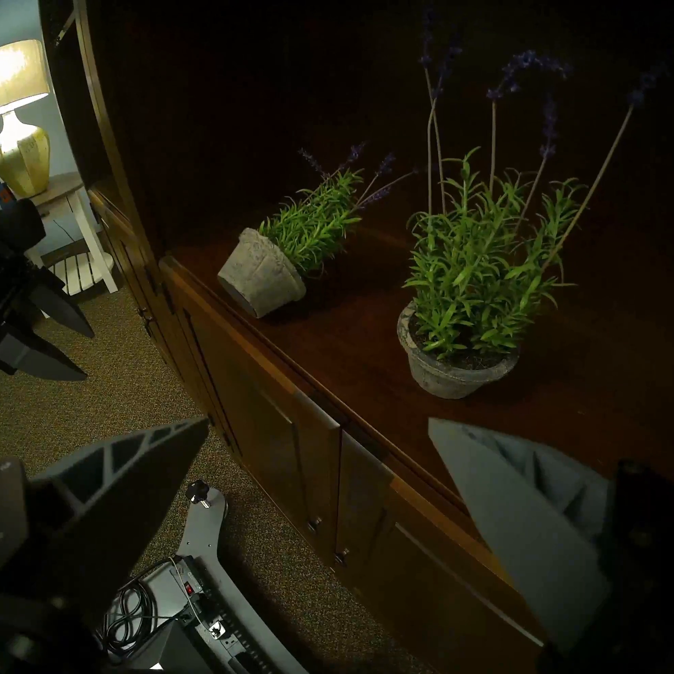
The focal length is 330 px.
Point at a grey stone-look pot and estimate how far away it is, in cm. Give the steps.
Pixel: (259, 277)
Edge pixels: (234, 249), (284, 304)
Size in the image = √((284 - 234)² + (304 - 249)²) = 74 px
Physical size ≈ 7.8 cm
Distance from the camera = focal length × physical size / size in the image = 330 × 7.8 / 74 = 34.8 cm
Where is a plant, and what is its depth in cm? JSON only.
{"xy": [310, 228], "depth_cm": 34.9}
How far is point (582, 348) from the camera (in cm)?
33.2
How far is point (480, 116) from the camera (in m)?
0.33
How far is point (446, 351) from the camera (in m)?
0.26
